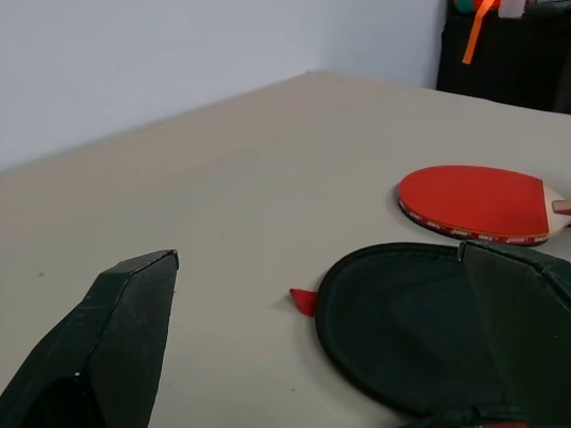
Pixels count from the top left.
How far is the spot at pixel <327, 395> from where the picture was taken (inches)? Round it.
10 inches from the camera.
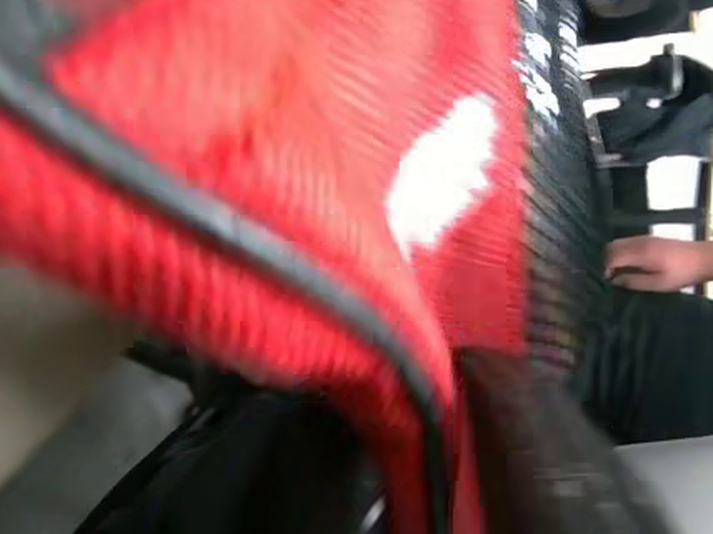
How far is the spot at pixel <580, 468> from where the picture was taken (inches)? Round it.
3 inches from the camera.
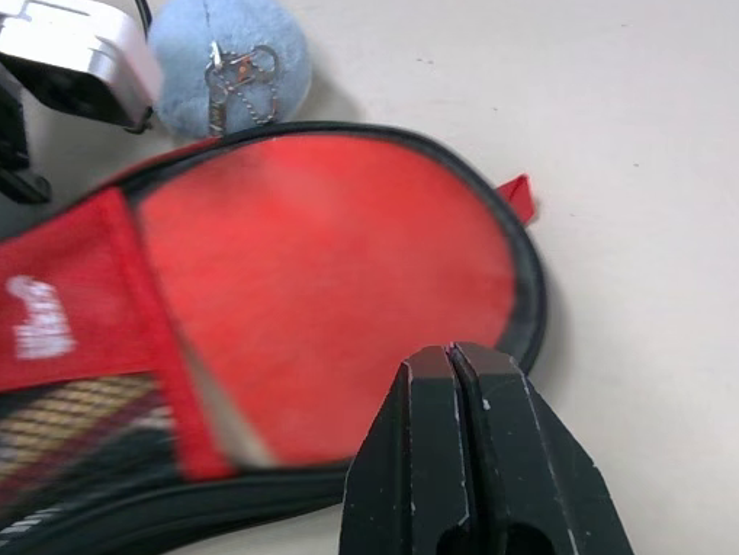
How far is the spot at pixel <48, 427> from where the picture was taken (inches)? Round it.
7 inches from the camera.
